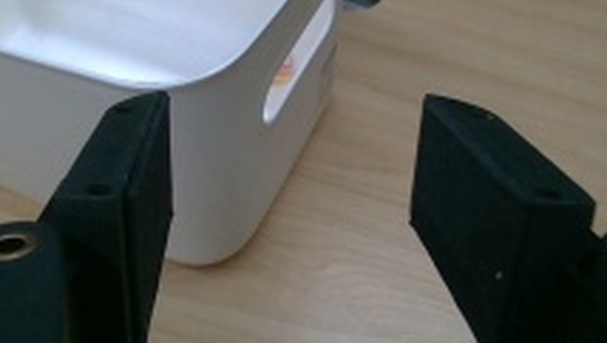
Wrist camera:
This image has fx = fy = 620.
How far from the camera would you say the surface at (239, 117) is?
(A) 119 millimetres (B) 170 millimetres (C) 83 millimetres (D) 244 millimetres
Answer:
D
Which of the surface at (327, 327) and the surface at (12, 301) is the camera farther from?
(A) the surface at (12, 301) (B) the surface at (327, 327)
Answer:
B
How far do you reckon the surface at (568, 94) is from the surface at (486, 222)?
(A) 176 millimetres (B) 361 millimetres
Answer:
B
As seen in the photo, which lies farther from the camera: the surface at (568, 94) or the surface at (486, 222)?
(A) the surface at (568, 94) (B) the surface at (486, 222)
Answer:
A
